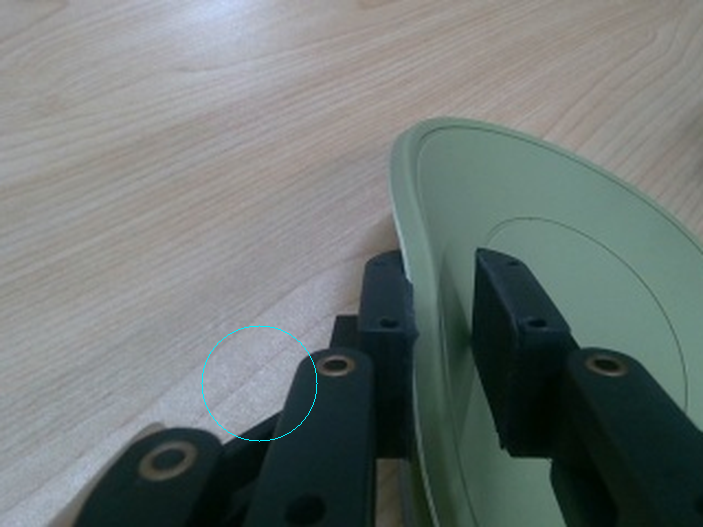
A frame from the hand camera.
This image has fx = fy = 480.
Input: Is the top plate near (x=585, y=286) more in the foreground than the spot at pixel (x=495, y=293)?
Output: No
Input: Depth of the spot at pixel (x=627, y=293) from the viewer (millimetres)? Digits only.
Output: 165
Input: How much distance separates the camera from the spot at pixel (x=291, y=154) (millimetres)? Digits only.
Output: 176
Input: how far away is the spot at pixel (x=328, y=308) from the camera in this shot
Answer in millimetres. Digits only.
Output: 152
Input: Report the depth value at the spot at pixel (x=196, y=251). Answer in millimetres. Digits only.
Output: 154
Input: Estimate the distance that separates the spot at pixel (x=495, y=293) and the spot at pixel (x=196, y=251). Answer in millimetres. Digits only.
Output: 100
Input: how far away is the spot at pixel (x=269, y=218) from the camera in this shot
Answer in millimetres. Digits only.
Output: 163
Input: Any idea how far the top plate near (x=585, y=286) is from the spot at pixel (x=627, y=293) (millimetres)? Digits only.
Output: 17
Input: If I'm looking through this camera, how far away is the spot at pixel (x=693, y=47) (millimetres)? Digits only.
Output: 258
